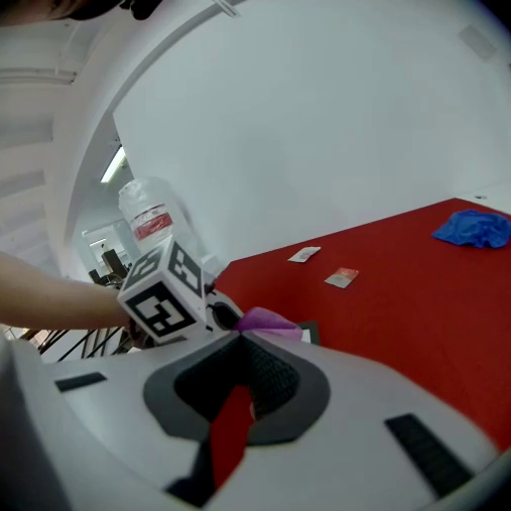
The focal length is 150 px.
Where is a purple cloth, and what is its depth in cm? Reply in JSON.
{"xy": [258, 317], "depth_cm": 22.1}
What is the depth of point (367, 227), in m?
0.486
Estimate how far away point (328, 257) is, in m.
0.443
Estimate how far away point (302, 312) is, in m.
0.297
